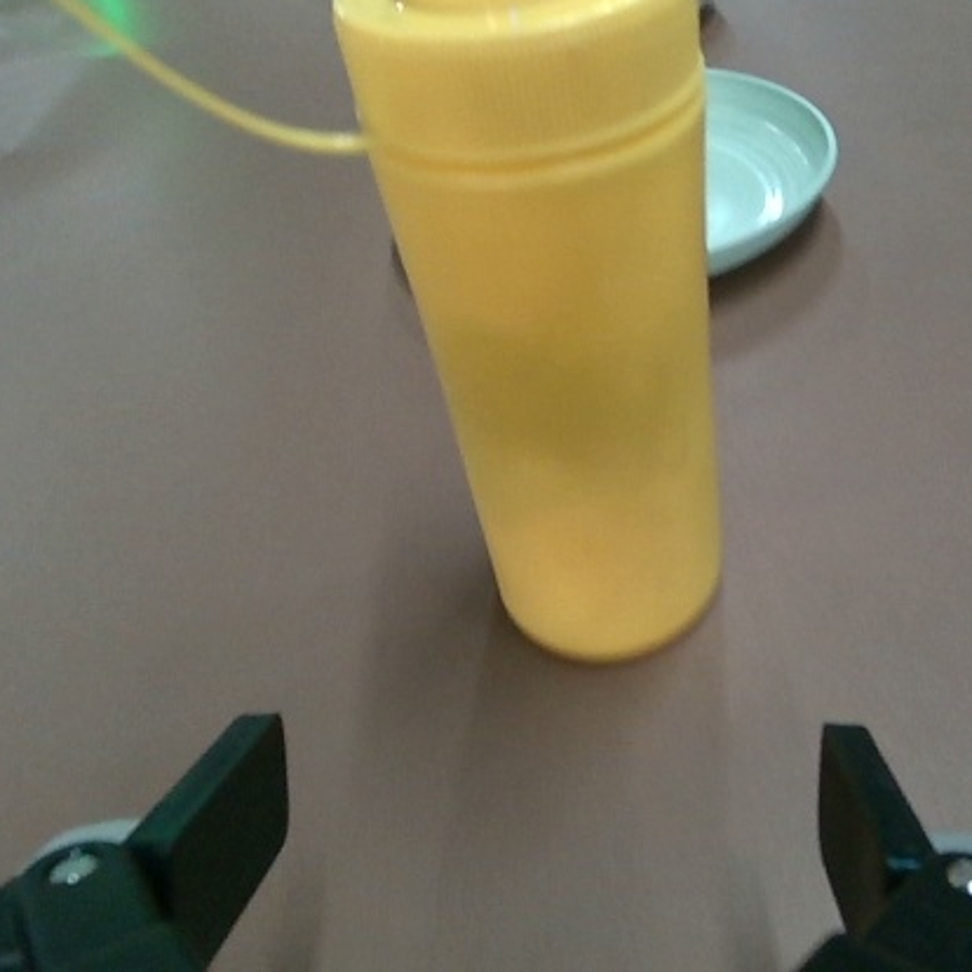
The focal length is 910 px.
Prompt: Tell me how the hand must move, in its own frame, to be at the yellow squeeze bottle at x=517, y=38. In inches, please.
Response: Relative to the gripper's fingertips, the yellow squeeze bottle is positioned 0.2 in left, 4.6 in up and 0.8 in back.

